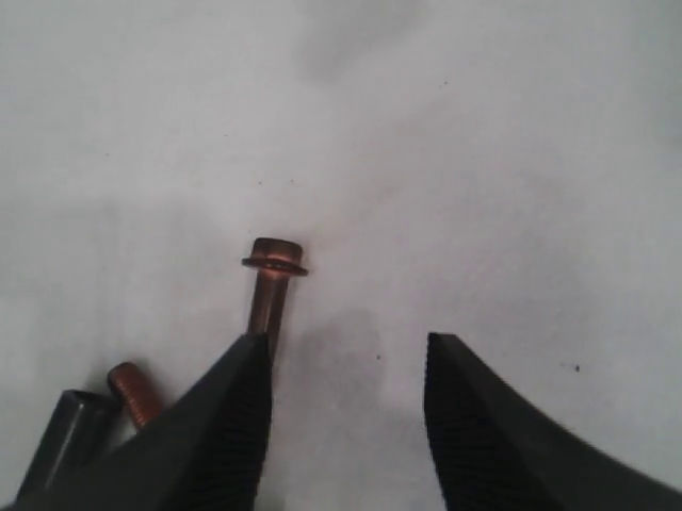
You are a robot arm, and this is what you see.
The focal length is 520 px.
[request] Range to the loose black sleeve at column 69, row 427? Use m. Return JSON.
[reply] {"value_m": 0.14}
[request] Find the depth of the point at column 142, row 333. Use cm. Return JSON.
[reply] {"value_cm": 16}
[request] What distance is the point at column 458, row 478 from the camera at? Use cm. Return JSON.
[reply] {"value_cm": 9}
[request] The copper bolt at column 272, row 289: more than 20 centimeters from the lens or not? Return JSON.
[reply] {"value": false}
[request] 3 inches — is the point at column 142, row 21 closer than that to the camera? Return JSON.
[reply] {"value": false}
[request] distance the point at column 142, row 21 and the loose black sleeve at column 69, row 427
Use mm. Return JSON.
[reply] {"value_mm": 131}
